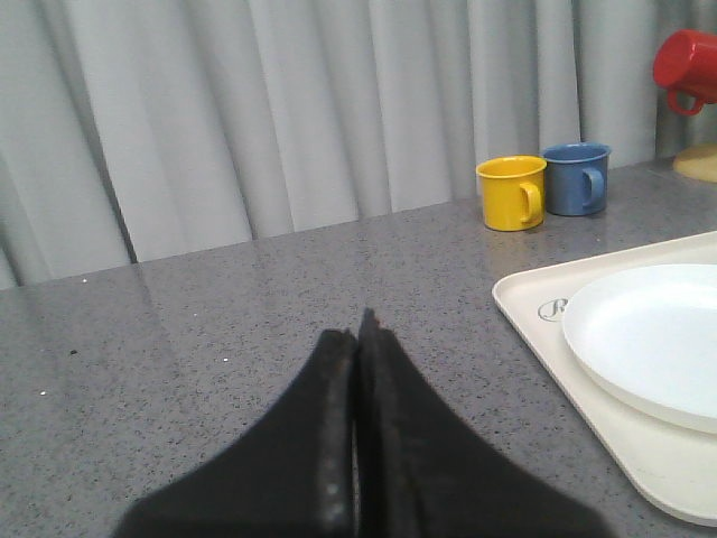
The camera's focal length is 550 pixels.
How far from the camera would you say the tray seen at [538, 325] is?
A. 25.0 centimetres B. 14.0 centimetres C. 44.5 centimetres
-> C
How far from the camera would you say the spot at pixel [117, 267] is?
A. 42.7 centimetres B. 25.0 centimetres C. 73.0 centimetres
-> C
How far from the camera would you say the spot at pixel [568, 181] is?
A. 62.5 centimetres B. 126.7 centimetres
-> A
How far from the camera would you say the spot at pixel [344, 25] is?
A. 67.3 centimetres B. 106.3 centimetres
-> A
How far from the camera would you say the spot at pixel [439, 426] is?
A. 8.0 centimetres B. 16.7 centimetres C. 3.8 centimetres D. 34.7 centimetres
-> A
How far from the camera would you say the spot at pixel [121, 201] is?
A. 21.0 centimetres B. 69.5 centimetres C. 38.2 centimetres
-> B
